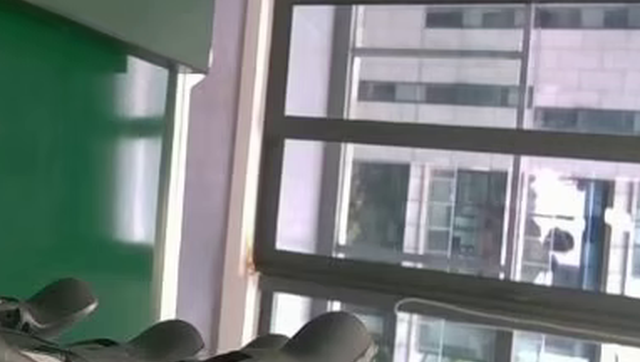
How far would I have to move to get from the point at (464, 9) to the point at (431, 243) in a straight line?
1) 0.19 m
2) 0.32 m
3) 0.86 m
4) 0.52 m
3
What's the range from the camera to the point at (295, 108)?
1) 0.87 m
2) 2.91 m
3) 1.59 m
2
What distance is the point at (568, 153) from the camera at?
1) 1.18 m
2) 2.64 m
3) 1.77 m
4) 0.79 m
2
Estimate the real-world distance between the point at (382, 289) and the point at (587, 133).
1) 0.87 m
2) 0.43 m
1
